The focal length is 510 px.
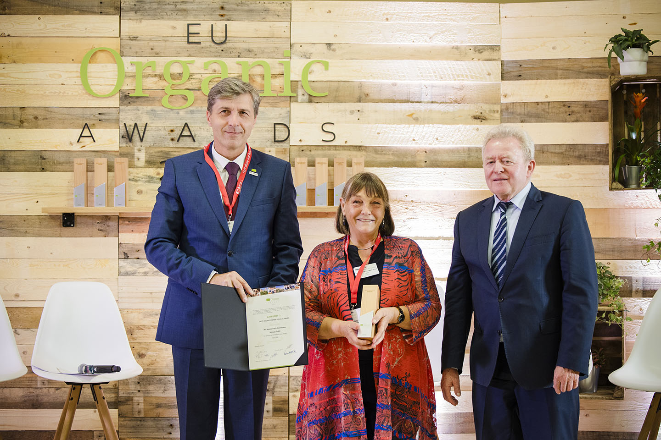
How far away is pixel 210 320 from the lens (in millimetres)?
1712

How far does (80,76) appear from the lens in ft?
11.5

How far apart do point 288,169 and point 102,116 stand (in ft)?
6.51

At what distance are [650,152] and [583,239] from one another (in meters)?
2.10

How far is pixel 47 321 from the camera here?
2918 mm

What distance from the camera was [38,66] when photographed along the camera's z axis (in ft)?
11.5

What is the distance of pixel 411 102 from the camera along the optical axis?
11.5ft

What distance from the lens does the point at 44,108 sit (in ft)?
11.5

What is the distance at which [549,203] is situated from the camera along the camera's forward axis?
187cm

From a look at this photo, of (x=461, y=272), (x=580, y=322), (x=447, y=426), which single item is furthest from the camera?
(x=447, y=426)

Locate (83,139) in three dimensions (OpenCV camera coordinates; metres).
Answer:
(-1.68, -0.55, 3.48)

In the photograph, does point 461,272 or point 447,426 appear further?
point 447,426

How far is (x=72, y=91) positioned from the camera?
3.50 meters

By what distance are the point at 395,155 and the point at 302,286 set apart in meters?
1.87

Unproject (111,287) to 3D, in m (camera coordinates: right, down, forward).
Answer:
(-1.47, 0.45, 3.44)

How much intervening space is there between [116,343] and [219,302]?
1561 mm

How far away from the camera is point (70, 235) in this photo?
3.46 meters

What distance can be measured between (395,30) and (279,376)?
246 cm

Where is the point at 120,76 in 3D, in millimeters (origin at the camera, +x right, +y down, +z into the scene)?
(-1423, -970, 3469)

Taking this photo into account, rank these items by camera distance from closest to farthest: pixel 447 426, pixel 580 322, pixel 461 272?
1. pixel 580 322
2. pixel 461 272
3. pixel 447 426

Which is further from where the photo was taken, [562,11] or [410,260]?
[562,11]

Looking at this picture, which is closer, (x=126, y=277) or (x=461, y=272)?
(x=461, y=272)

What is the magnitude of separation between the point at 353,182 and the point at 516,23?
219cm
